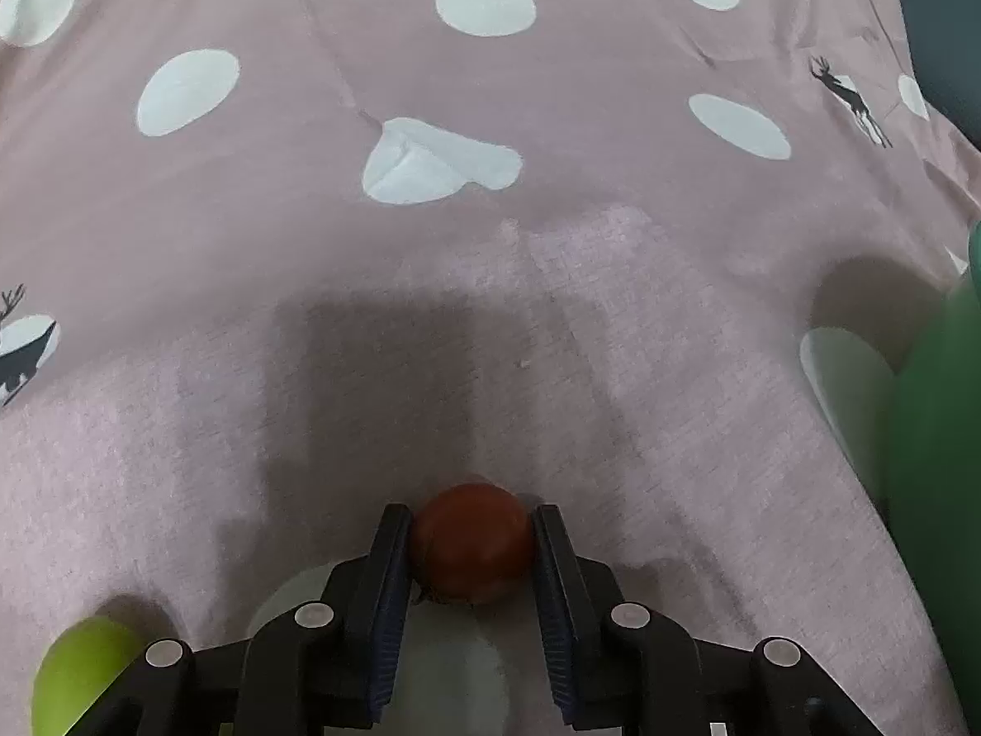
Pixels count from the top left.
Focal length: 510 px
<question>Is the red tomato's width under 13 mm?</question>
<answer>No.</answer>
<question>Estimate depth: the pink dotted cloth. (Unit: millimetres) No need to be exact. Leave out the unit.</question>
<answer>238</answer>
